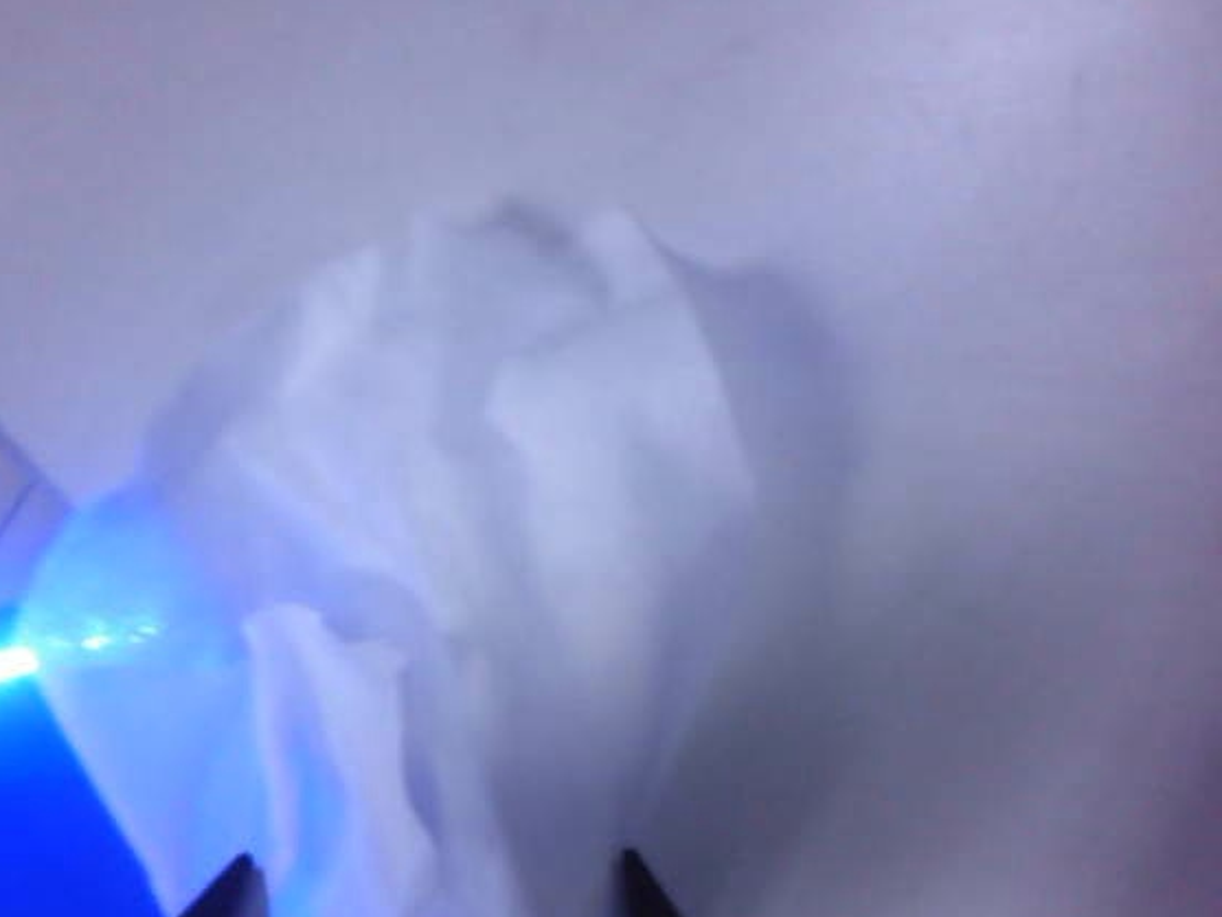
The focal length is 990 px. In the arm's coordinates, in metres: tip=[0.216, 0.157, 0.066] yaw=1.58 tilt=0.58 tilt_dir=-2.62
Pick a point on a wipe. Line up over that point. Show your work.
Wipe: at (479, 468)
Spot straight below the gripper: (570, 735)
Error right in the image ≈ -0.006 m
Error up in the image ≈ 0.038 m
Image right, in the arm's axes = (cos(yaw), sin(yaw)) = (cos(1.58), sin(1.58)) = (-0.009, 1.000)
Image up, in the arm's axes = (-sin(yaw), cos(yaw)) = (-1.000, -0.009)
Move = error right × image right + error up × image up = -0.006 × (-0.009, 1.000) + 0.038 × (-1.000, -0.009) = (-0.038, -0.006) m
Target = tip + move = (0.216, 0.157) + (-0.038, -0.006) = (0.178, 0.151) m
Length of the move = √((-0.038)² + (-0.006)²) = 0.038 m
Lined up before moving (within 0.02 m)? 0.038 ≥ 0.02, so no
